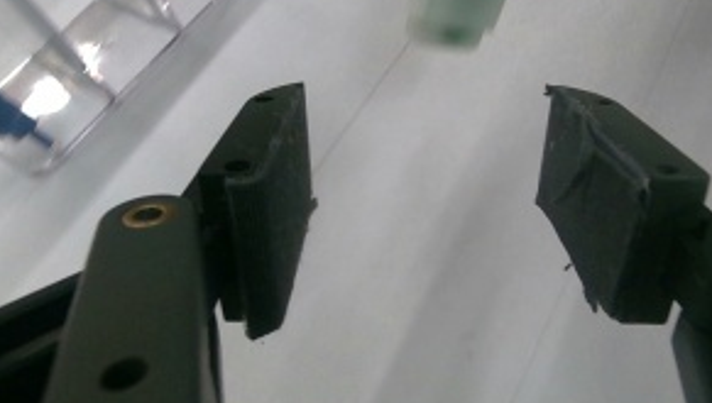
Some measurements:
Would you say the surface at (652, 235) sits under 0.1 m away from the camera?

Yep

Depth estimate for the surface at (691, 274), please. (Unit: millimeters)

About 78 mm.

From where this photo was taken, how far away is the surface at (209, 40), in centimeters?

About 23.3 cm.

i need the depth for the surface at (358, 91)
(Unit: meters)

0.206 m or so.

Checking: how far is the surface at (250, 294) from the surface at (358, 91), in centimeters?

13.2 cm

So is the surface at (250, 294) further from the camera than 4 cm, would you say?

Yep

